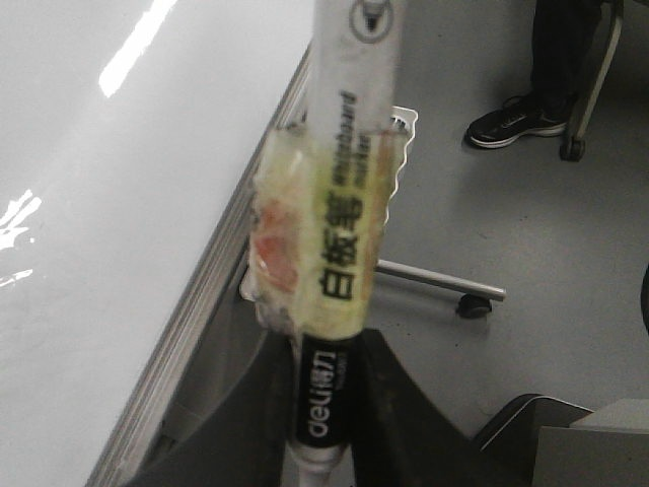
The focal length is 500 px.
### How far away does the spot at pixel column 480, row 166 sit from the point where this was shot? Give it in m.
About 1.288 m

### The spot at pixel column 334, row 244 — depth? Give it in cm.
About 8.7 cm

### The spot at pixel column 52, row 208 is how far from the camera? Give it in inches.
About 8.3 in

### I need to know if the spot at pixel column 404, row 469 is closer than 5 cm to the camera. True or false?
False

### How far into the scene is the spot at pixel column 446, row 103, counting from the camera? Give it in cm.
About 139.8 cm

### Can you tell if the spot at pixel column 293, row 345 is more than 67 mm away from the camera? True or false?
True

